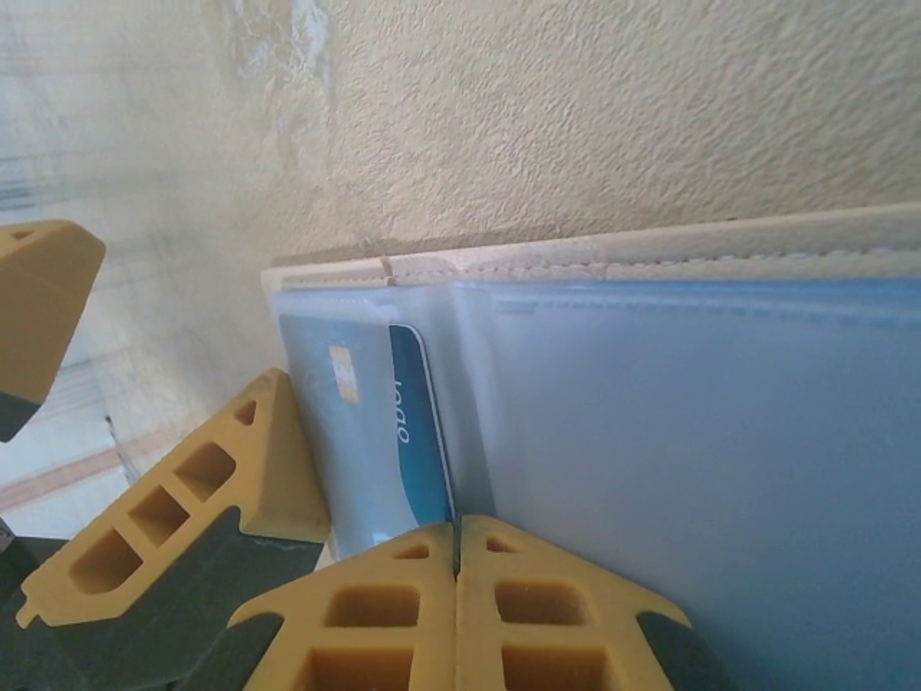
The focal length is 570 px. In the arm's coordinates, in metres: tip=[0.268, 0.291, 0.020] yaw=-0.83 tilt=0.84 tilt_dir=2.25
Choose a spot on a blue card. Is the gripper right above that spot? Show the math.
Blue card: at (366, 432)
Where the gripper would land: (498, 521)
Offset right in the picture ≈ -0.031 m
Offset up in the picture ≈ 0.006 m
Picture right, in the arm's axes = (cos(yaw), sin(yaw)) = (cos(-0.83), sin(-0.83)) = (0.675, -0.738)
Picture up, in the arm's axes = (-sin(yaw), cos(yaw)) = (0.738, 0.675)
Move = offset right × picture right + offset up × picture up = -0.031 × (0.675, -0.738) + 0.006 × (0.738, 0.675) = (-0.016, 0.027) m
Target = tip + move = (0.268, 0.291) + (-0.016, 0.027) = (0.252, 0.318) m
Length of the move = √((-0.016)² + 0.027²) = 0.031 m
Lined up (within 0.02 m)? 0.031 ≥ 0.02, so no
